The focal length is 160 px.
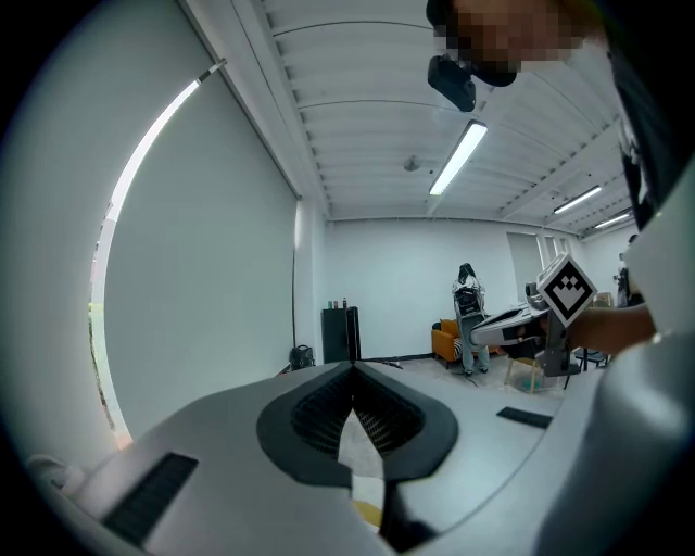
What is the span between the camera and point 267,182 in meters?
1.30

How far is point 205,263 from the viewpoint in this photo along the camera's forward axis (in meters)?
0.69

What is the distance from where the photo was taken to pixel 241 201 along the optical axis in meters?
0.96

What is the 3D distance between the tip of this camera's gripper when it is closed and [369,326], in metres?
2.82

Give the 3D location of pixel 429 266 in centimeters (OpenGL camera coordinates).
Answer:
(147.7, 26.9, -292.9)

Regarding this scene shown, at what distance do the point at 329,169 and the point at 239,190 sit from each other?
155.7 cm

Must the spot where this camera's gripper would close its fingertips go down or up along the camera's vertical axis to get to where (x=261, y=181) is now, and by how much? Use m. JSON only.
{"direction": "up", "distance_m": 0.917}

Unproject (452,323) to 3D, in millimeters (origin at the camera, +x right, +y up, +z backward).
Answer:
(1706, -721, -2476)

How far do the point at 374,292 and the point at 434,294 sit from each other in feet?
3.78

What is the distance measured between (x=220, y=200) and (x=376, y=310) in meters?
2.61

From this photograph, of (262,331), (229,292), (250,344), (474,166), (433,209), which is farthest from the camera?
(433,209)

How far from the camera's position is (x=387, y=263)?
2.96m

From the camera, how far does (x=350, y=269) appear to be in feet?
9.73

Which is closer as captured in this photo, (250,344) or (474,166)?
(250,344)

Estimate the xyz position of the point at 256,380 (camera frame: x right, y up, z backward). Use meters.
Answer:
(-0.714, -0.753, -1.015)

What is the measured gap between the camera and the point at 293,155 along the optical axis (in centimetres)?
147.4

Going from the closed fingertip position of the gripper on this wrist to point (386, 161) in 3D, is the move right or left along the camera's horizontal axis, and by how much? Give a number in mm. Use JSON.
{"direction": "right", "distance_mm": 456}

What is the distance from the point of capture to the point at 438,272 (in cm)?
291.0

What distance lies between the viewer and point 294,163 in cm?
157.6

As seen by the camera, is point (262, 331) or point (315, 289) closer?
point (262, 331)

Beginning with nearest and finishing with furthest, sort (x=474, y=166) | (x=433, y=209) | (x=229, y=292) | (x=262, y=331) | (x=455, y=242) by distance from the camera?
(x=229, y=292) → (x=262, y=331) → (x=474, y=166) → (x=433, y=209) → (x=455, y=242)

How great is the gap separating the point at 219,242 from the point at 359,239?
2502mm

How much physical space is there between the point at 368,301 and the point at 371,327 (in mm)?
466

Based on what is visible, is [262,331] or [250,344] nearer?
[250,344]

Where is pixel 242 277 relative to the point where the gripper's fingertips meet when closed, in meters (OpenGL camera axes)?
(-0.761, 0.076, -0.897)

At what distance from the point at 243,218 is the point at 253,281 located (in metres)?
0.47

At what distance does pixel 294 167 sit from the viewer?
5.386 ft
